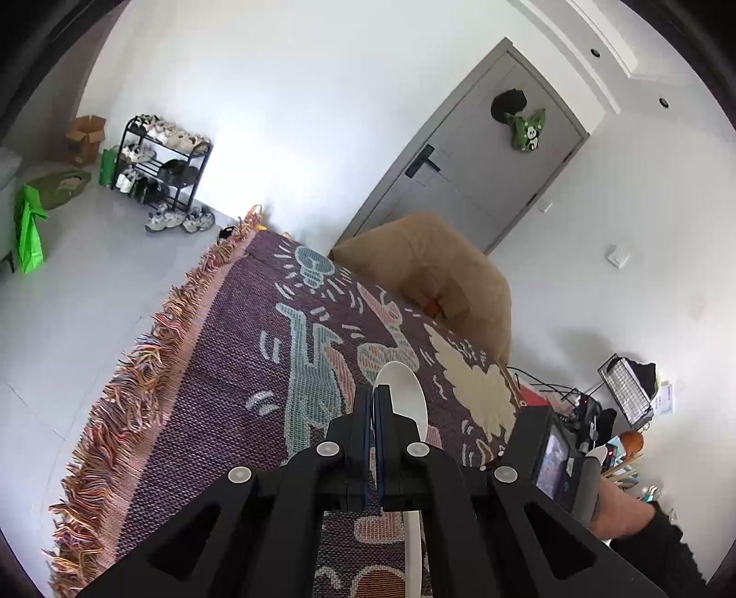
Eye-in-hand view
sensor-to-spot at pixel <486, 130> distance (metres)	1.29
direct distance the spot at pixel <475, 237>–the spot at pixel <401, 446> (metres)	1.89
range to the spot at pixel <479, 136> (metres)	1.32
